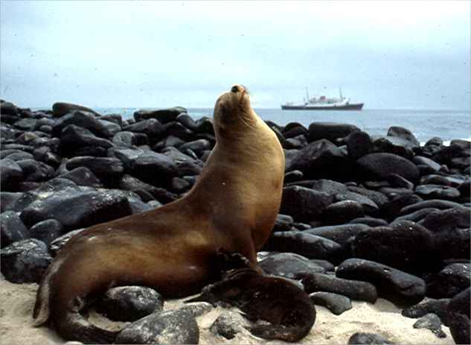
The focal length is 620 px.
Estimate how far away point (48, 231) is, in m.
5.152
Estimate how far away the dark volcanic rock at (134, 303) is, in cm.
364.8
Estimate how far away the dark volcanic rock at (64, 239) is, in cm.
473.4
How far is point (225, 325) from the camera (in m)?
3.412
